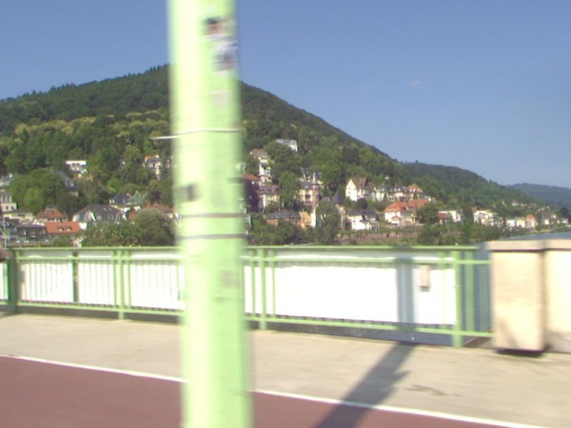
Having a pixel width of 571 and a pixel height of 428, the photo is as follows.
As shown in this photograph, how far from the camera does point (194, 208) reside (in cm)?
277

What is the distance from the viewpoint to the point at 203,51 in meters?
2.78

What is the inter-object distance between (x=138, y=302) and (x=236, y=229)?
716cm

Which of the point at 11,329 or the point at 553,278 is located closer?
the point at 553,278

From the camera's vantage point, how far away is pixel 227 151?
2.77 m

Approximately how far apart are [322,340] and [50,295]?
5.24 m

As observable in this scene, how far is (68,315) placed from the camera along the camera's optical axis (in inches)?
406

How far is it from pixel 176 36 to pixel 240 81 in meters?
0.32

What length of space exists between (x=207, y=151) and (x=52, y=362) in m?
4.78

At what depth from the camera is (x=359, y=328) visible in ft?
24.7

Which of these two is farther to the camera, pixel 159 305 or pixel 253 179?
pixel 159 305

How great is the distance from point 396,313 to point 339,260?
3.04 ft

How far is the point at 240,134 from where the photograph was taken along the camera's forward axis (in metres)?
2.78

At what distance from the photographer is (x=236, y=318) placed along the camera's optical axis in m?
2.71

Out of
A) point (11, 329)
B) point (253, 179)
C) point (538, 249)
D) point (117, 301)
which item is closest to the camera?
point (253, 179)

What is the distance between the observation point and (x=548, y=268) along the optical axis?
21.6 ft

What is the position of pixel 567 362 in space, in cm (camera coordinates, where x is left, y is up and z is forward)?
(-276, -140, 633)

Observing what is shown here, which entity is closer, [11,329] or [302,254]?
[302,254]

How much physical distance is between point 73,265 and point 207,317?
8252mm

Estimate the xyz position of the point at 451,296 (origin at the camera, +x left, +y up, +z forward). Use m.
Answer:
(-1.81, -0.87, 7.13)

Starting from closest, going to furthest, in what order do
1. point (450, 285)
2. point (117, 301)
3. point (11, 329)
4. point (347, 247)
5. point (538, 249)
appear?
point (538, 249)
point (450, 285)
point (347, 247)
point (11, 329)
point (117, 301)

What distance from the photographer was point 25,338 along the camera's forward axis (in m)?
8.14

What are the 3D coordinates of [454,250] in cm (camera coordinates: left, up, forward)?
(-182, -38, 703)
